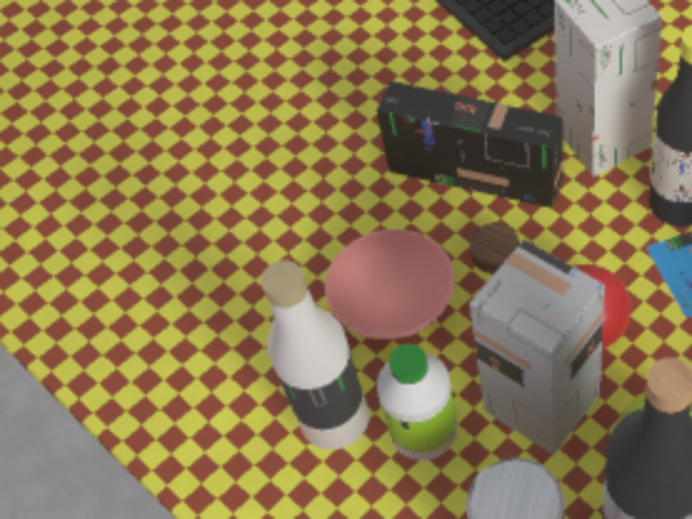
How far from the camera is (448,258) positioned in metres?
1.13

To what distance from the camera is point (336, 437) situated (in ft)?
3.49

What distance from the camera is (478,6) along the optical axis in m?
1.32

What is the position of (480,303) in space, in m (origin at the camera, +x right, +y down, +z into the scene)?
(0.102, 0.033, 0.922)

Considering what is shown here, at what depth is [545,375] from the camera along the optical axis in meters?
0.93

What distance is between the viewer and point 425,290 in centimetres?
115.1

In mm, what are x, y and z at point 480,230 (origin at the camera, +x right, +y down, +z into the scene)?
(128, -27, 1158)

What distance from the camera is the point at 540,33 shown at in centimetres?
129.7

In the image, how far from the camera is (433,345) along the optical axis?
3.682 feet

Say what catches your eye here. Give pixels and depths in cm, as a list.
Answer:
- bowl [390, 283]: 116.1 cm
- card [690, 273]: 112.0 cm
- cylinder [493, 245]: 114.6 cm

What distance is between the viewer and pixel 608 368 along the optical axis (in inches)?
42.56
